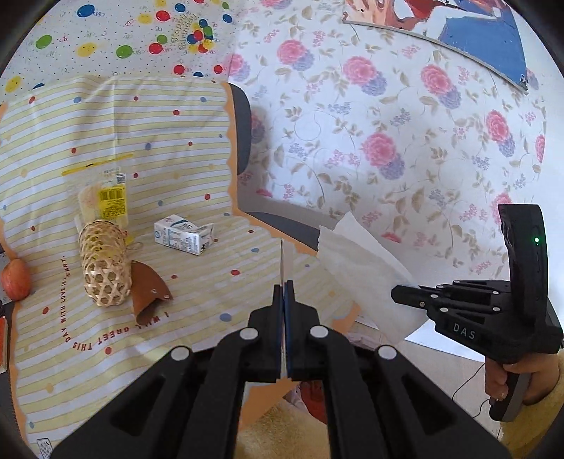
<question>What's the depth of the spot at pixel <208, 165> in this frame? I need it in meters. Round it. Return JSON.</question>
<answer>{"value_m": 0.46}</answer>
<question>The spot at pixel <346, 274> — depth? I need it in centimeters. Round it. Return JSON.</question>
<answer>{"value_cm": 22}</answer>
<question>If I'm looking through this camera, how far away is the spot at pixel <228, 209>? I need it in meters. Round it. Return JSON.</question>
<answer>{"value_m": 0.54}</answer>
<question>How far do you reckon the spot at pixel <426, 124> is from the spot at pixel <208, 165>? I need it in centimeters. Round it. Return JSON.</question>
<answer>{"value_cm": 64}</answer>
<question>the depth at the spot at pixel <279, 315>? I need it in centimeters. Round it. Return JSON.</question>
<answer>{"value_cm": 9}</answer>
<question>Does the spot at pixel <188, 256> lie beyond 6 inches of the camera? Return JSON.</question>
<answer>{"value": true}</answer>
